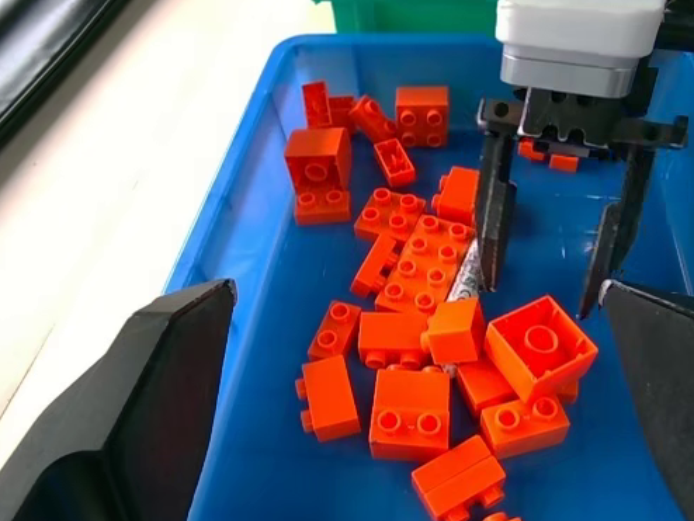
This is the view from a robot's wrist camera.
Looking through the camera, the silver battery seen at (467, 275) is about 0.246m away.
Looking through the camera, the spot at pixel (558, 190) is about 0.289m away.
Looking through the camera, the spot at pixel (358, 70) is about 0.314m away.
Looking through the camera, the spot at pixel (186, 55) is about 0.421m away.
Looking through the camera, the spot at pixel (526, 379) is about 0.192m away.
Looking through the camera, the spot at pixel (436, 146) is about 0.319m away.
